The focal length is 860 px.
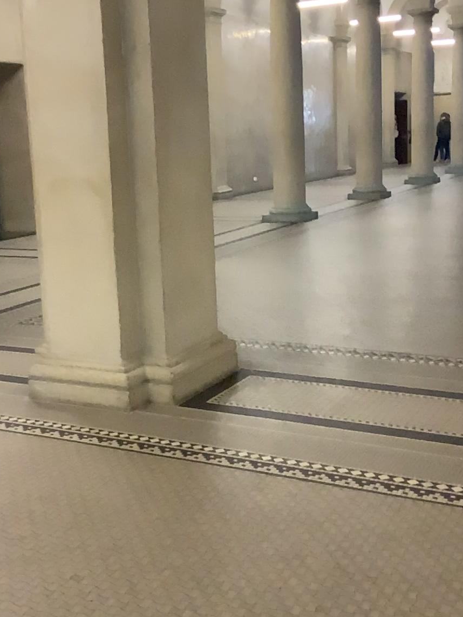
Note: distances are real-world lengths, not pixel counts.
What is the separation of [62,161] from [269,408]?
180 cm

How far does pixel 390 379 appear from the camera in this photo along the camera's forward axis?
492 centimetres

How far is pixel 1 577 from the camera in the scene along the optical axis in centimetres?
304

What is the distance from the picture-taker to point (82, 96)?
4694mm

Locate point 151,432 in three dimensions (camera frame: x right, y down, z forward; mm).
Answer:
(-404, 625, 4393)

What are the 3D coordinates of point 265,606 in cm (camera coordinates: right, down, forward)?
(11, 95, 282)

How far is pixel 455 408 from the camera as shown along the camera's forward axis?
14.9 ft

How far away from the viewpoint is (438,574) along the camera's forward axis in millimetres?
2980

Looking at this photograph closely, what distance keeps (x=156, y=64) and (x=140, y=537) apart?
8.83ft

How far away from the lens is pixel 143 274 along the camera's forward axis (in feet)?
16.0

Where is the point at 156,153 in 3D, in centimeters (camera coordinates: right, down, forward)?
(-43, -89, 488)

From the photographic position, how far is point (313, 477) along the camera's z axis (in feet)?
12.5

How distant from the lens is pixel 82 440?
4350mm

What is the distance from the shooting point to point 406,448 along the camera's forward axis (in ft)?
13.4
